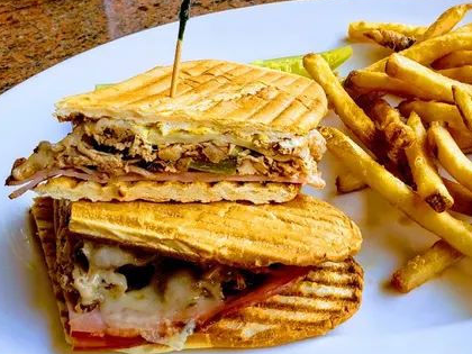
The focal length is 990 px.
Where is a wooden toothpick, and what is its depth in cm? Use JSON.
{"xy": [180, 36], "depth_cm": 37.0}
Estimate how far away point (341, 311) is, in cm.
35.9
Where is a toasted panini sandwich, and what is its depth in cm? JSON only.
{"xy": [198, 273], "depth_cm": 36.5}
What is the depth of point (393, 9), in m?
0.52
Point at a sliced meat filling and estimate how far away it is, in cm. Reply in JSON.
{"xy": [172, 157], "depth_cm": 37.2}
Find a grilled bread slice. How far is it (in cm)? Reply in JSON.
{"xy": [248, 320], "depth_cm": 34.9}
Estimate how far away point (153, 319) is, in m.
0.35
